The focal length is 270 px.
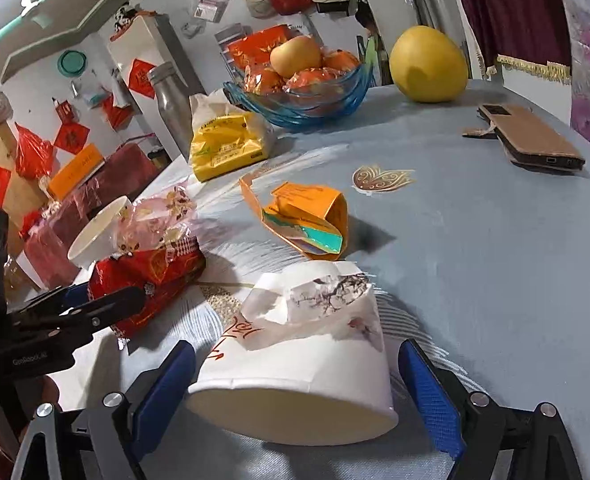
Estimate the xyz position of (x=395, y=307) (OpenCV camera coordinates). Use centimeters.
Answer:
(5.6, 3.7, 14.4)

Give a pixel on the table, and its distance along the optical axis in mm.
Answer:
[496,299], 121 mm

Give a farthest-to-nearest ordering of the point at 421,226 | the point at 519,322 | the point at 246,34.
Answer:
1. the point at 246,34
2. the point at 421,226
3. the point at 519,322

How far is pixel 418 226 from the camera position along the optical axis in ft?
0.60

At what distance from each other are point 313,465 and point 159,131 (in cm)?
286.3

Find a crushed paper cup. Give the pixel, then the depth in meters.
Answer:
(297, 366), 0.077 meters

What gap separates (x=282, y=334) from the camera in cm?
9.5

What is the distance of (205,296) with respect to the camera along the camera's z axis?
0.21m

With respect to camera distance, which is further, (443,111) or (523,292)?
(443,111)

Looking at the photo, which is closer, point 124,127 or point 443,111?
point 443,111

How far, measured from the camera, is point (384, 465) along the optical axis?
3.31 inches

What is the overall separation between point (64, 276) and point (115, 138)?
1905 millimetres

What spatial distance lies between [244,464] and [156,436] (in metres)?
0.07

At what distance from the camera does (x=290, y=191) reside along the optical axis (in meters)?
0.21

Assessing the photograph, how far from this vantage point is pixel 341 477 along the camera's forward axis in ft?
0.28

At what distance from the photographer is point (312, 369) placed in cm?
7.5

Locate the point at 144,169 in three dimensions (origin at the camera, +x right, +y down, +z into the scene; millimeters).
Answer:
(-1060, -521, 1705)

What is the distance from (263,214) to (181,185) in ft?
1.01

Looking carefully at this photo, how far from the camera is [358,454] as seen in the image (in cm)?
9.2
